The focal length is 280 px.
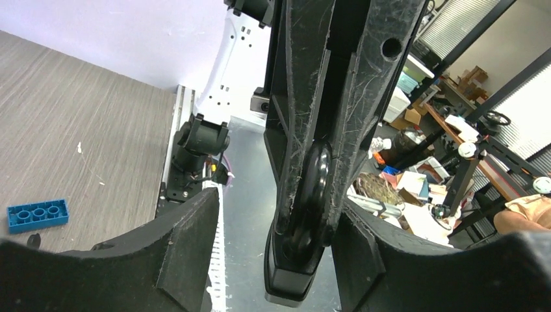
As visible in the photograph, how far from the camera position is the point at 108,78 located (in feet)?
2.251

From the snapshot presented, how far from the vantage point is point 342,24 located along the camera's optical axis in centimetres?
12.7

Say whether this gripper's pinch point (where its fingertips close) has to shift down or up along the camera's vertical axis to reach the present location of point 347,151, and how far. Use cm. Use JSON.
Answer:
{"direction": "up", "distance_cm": 2.0}

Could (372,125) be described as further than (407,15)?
Yes

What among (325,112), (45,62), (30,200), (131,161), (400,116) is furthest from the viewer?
(400,116)

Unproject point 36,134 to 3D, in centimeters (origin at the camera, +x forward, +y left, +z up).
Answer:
(48.9, 42.2, 3.9)

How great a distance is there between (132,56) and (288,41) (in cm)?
74.4

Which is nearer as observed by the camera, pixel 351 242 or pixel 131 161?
pixel 351 242

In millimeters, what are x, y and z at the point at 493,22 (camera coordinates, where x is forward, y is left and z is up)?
(3912, -3070, 1892)

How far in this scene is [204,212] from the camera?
12.0 centimetres

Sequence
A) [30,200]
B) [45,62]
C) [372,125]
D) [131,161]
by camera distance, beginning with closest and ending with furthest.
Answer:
[372,125]
[30,200]
[131,161]
[45,62]

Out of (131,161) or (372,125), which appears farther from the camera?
(131,161)

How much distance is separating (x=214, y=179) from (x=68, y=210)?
0.899 ft

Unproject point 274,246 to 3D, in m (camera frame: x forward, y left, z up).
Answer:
(0.122, 0.000, -0.039)

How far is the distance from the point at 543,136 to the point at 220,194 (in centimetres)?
399.6

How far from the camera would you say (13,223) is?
0.374 m

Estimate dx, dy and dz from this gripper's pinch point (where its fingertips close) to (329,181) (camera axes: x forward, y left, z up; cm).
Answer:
(-4.4, -2.3, 0.9)

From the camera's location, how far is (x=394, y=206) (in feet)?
3.034

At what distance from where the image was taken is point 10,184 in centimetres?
41.5

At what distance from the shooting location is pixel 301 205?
10.5 cm

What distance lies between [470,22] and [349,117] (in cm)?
524.8

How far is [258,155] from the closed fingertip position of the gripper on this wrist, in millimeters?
639

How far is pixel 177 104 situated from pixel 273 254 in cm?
71.1

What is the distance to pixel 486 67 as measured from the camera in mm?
4357

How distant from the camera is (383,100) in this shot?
14.7cm

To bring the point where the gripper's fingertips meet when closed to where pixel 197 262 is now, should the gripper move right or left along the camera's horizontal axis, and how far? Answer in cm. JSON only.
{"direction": "left", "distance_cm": 2.7}

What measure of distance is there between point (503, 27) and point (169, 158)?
5.363 metres
